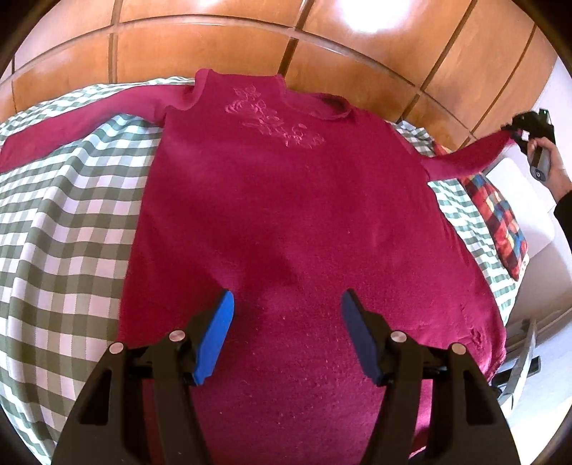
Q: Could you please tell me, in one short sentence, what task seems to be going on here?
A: A long-sleeved garment is being spread out or folded on a bed.
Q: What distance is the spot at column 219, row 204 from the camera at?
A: 160 millimeters
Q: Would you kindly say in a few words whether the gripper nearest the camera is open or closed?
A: It is open.
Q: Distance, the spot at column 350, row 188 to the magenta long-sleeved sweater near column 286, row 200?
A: 78 millimeters
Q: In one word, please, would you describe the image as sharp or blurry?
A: Sharp
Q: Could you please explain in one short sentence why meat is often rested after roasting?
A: Resting lets the juices settle back through the meat, so it stays moist when cut.
